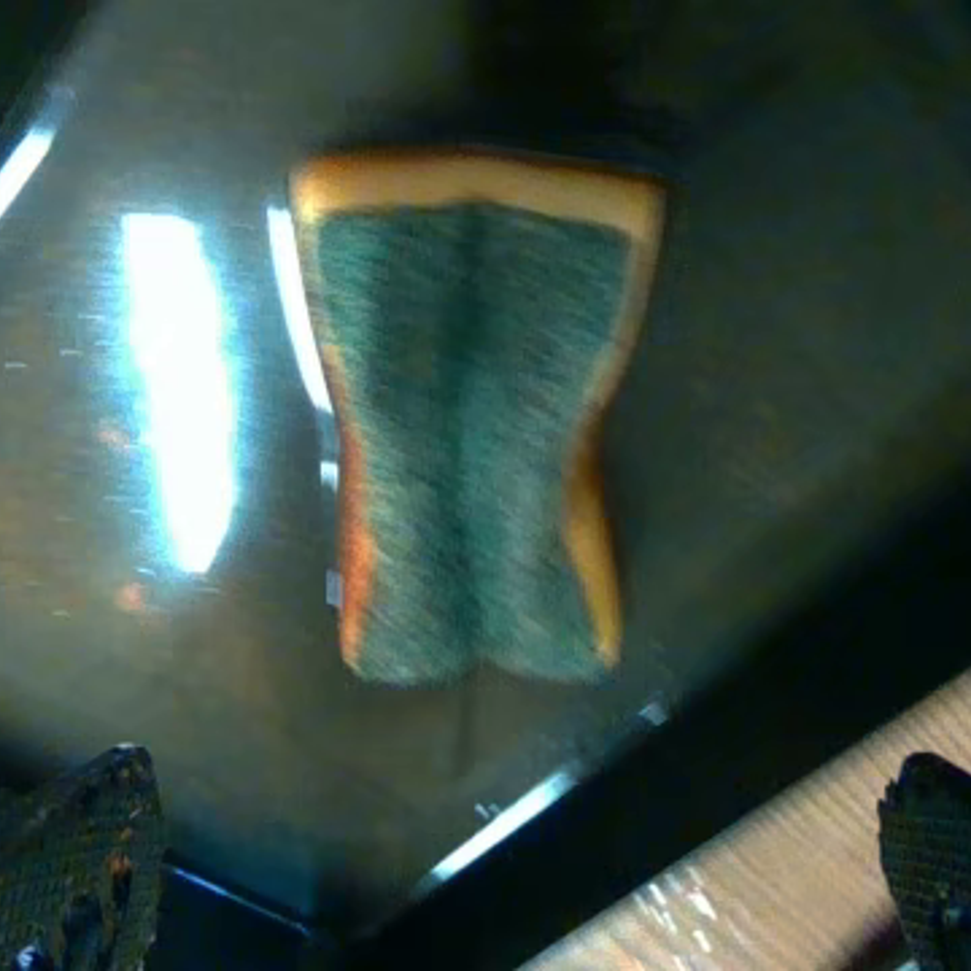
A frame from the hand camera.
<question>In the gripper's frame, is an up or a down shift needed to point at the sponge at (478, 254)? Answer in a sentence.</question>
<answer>It's up.</answer>
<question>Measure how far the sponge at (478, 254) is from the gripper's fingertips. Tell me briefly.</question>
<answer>Looks like 77 mm.</answer>
